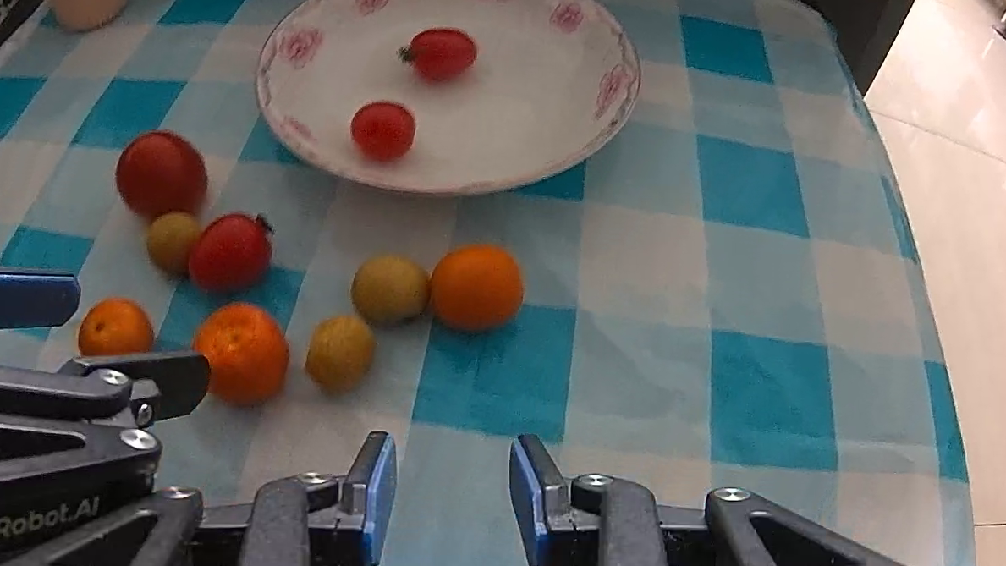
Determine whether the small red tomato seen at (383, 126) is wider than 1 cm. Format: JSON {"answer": true}
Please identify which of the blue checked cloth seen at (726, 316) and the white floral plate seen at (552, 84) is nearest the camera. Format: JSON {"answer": "blue checked cloth"}
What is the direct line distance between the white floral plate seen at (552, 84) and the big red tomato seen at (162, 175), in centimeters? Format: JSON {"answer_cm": 19.5}
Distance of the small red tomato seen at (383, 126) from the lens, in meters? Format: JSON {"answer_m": 0.265}
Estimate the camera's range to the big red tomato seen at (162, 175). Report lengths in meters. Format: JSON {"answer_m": 0.249}
